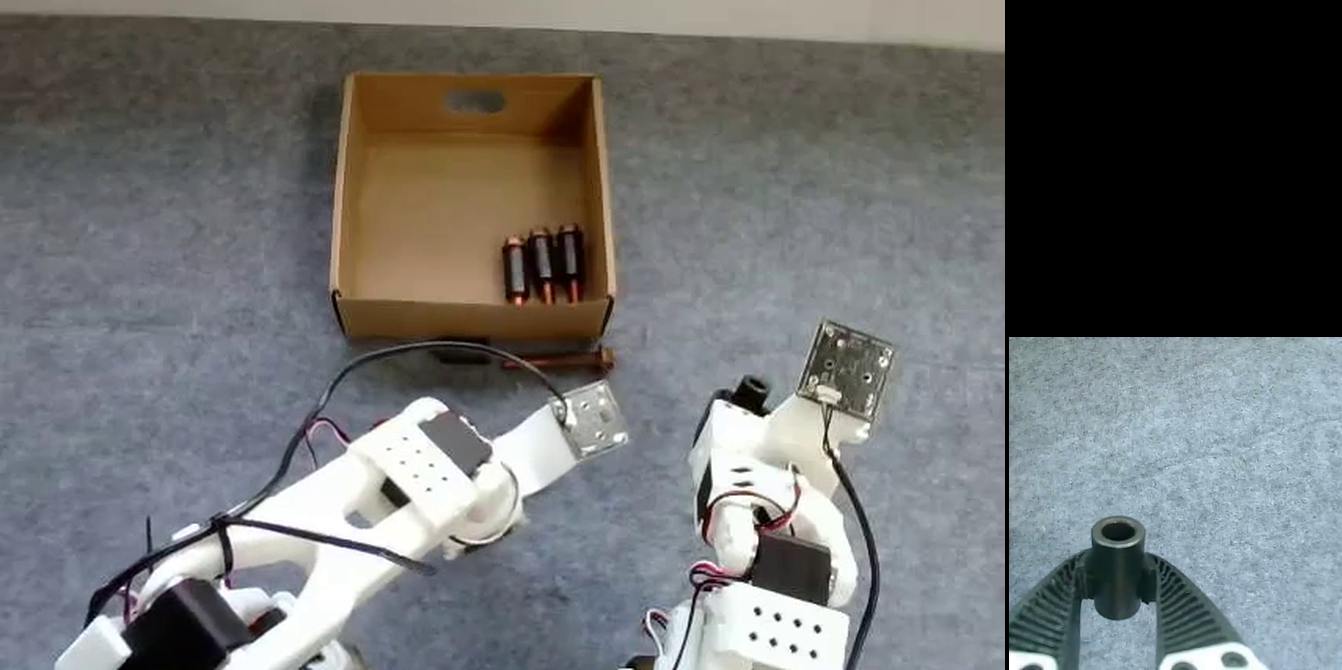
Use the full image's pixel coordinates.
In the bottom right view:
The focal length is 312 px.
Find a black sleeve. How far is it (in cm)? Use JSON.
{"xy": [1116, 573], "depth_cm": 10.9}
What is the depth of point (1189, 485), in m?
0.204
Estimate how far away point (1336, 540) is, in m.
0.183
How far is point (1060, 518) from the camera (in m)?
0.204
